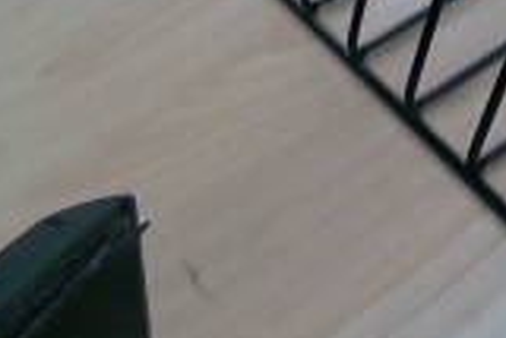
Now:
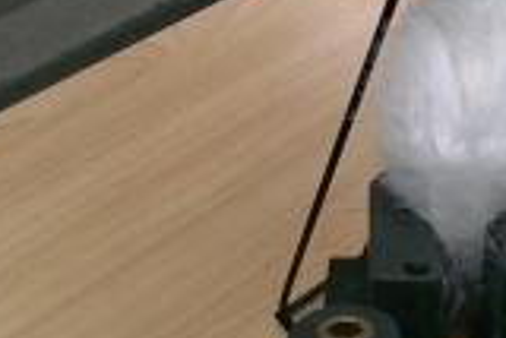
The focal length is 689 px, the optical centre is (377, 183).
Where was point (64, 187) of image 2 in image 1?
out of view
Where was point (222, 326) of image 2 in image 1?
out of view
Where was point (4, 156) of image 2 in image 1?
out of view
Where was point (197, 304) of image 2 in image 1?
out of view
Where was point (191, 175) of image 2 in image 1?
out of view
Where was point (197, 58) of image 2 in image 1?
out of view
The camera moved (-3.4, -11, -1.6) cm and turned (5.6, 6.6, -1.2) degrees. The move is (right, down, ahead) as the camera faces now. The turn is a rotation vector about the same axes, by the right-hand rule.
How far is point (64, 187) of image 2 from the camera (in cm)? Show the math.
In image 1: out of view, so can't triangulate
Estimated depth ~ 33.6 cm
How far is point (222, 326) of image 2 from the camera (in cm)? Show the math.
In image 1: out of view, so can't triangulate
Estimated depth ~ 28.4 cm
